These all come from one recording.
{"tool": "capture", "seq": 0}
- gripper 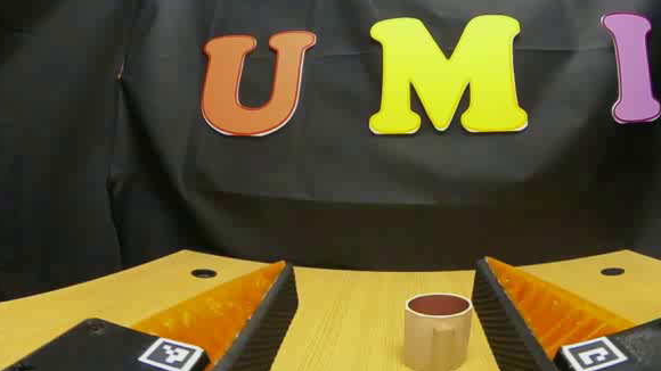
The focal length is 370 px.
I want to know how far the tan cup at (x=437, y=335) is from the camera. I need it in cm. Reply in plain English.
Somewhere near 31.4 cm.
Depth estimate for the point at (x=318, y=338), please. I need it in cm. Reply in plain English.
It's about 44.2 cm away.
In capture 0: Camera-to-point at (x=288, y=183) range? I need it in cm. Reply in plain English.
It's about 81.2 cm away.
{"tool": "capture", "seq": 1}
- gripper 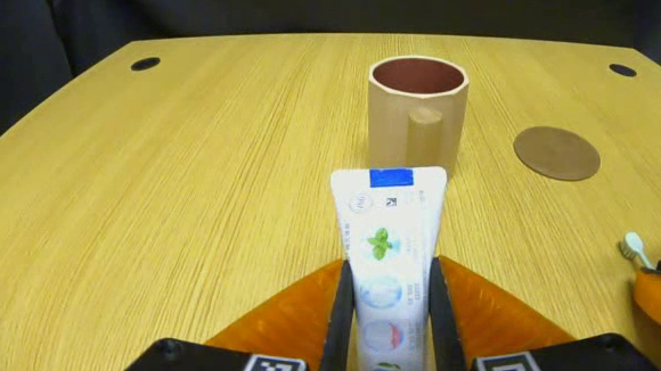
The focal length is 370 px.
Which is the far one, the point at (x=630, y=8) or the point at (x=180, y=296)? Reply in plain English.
It would be the point at (x=630, y=8).
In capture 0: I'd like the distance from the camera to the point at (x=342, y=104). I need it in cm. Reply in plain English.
About 78.9 cm.
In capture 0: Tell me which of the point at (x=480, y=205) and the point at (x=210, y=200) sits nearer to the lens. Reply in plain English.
The point at (x=480, y=205) sits closer.
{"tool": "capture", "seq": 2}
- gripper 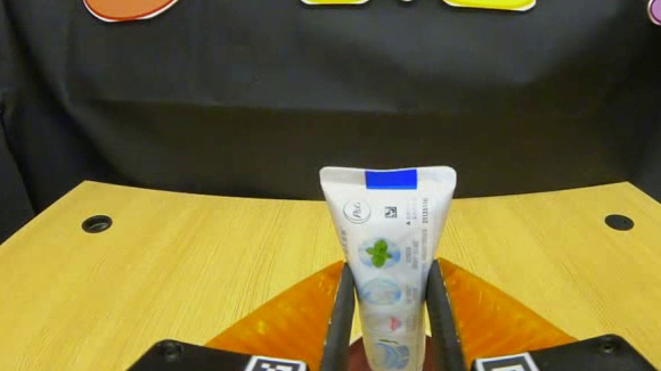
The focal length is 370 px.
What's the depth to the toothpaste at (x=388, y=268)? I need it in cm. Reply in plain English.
That's 13.6 cm.
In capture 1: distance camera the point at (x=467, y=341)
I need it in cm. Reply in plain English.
Depth: 9.2 cm.
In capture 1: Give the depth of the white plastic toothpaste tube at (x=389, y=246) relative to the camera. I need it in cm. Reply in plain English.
Somewhere near 13.6 cm.
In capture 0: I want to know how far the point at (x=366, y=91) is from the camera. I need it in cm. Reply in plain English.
Estimated at 77.9 cm.
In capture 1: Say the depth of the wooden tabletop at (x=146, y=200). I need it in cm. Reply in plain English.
Roughly 30.5 cm.
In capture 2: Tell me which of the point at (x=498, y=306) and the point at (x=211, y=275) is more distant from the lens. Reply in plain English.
The point at (x=211, y=275) is more distant.
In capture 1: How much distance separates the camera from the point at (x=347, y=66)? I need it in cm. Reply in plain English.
Maybe 48.8 cm.
